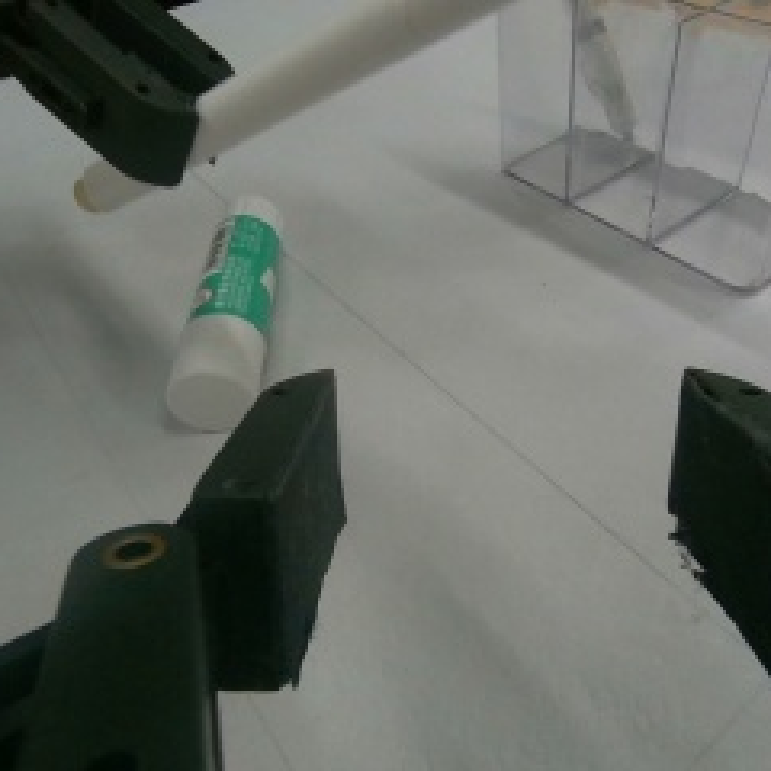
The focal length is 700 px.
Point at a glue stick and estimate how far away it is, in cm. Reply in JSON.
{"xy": [223, 351], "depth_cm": 20.2}
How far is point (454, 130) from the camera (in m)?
0.34
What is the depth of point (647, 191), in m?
0.25
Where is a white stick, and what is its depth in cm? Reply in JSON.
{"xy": [338, 69], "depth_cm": 13.6}
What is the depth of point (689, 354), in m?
0.22
